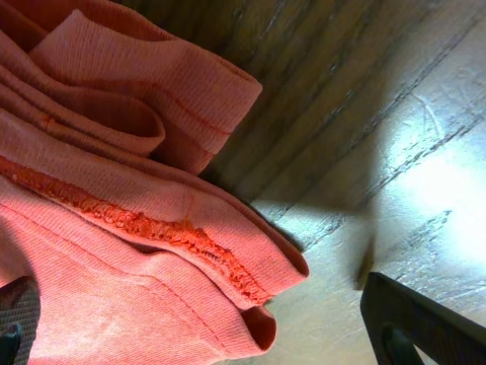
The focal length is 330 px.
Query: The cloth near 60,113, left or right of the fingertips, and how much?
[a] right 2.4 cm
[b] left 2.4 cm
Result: b
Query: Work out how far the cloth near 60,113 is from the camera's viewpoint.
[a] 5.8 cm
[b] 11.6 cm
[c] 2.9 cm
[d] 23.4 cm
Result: a
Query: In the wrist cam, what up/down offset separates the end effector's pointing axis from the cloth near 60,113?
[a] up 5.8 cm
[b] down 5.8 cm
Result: a
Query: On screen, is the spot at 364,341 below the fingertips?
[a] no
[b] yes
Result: b
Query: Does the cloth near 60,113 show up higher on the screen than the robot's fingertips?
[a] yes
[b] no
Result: a
